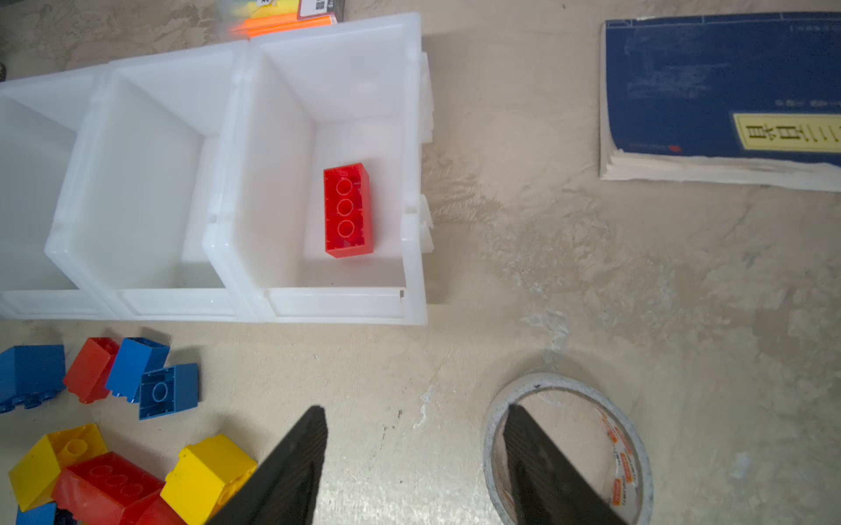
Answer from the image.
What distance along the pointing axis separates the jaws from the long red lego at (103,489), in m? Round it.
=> That'd be 0.06 metres.
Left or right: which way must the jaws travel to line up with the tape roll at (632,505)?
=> My answer: right.
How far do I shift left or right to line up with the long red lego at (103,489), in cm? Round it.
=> Should be 22 centimetres left.
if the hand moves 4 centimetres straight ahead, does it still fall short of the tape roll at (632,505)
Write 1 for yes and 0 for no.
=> 0
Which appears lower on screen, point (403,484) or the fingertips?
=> Point (403,484) is lower in the image.
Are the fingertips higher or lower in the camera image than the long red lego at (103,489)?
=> The fingertips are higher in the camera image.
